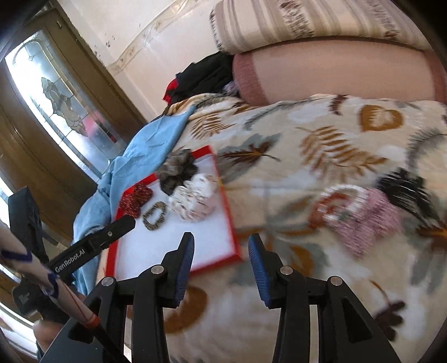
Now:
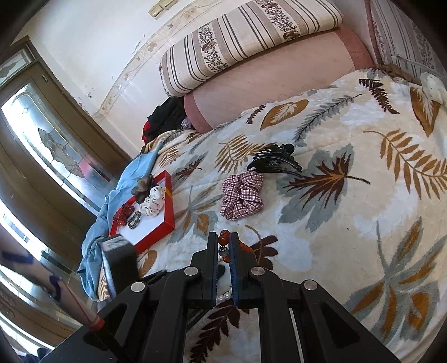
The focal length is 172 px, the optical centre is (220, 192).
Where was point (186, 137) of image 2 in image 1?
[231, 105]
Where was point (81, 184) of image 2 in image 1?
[82, 144]
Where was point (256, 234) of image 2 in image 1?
[384, 297]
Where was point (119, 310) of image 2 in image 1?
on the gripper
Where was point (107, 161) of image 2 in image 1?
[117, 119]
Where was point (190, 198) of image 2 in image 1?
[267, 209]
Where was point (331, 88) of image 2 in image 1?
[418, 109]
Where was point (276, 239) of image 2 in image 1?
[403, 306]
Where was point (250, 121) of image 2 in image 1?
[337, 112]
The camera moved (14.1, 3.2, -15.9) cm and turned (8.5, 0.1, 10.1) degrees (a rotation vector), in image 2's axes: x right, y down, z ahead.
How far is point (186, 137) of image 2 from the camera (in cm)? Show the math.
Same point in image 1: (231, 105)
Lens distortion: too large to triangulate
Estimated depth ≈ 72.2 cm
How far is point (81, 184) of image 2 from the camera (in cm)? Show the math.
Same point in image 1: (82, 144)
Lens distortion: too large to triangulate
Estimated depth ≈ 96.4 cm
